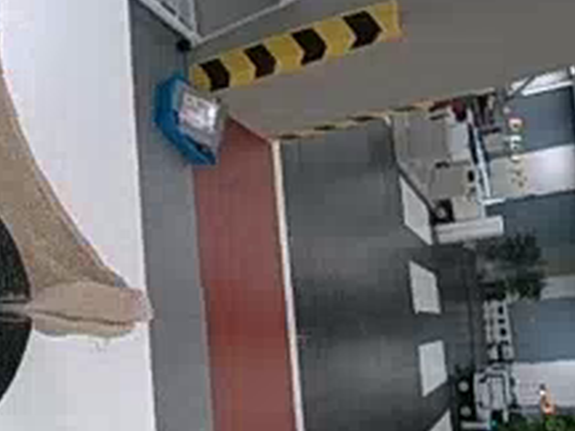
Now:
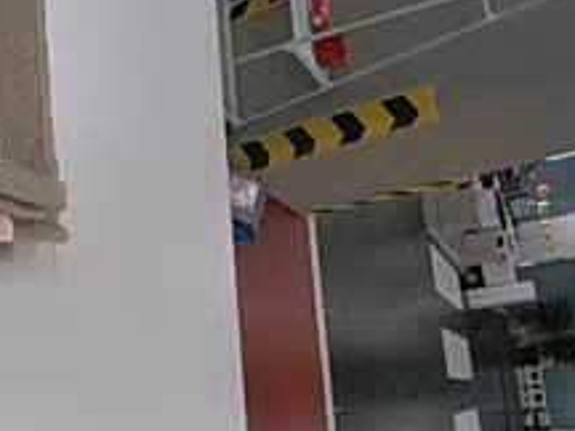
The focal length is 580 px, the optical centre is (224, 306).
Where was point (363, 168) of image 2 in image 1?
[328, 91]
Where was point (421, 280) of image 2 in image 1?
[391, 214]
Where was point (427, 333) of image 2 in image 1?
[395, 267]
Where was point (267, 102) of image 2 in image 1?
[226, 18]
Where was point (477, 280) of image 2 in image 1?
[447, 215]
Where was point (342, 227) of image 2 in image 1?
[309, 156]
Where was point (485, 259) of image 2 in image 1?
[455, 194]
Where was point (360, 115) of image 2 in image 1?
[322, 32]
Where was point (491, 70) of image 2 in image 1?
out of view
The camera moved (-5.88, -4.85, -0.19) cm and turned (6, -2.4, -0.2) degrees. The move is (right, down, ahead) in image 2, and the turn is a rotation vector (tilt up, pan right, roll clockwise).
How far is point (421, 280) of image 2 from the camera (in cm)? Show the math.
Same point in image 1: (391, 214)
Lens distortion: small
Without the rotation = (391, 214) rotated by (-6, 2.4, 0.2) degrees = (416, 275)
Disparity in x = 416 - 421 = -5 px, too small to triangulate
Estimated depth: about 566.5 cm
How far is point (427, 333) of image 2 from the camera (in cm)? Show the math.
Same point in image 1: (395, 267)
Lens distortion: small
Without the rotation = (395, 267) rotated by (-6, 2.4, 0.2) degrees = (422, 328)
Disparity in x = 422 - 427 = -5 px, too small to triangulate
Estimated depth: about 543.7 cm
